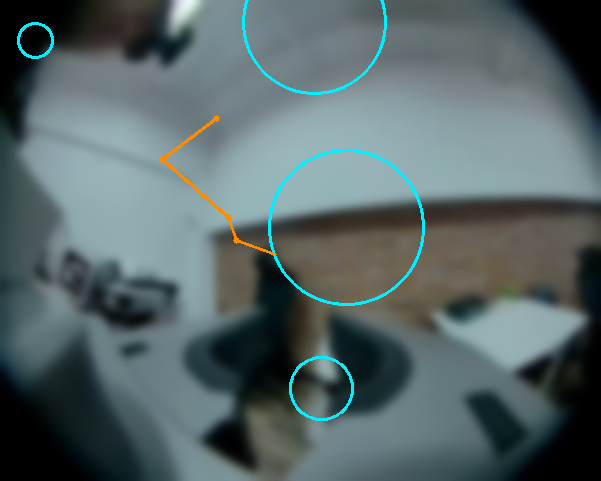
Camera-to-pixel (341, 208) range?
I'd estimate 891 mm.
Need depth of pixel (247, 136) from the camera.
Roughly 1545 mm from the viewpoint.
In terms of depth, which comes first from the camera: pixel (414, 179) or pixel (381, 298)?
Pretty sure it's pixel (414, 179).
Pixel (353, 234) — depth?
Roughly 973 mm.
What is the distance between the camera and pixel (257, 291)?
1238 mm, roughly.
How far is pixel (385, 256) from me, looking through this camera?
About 852 mm.
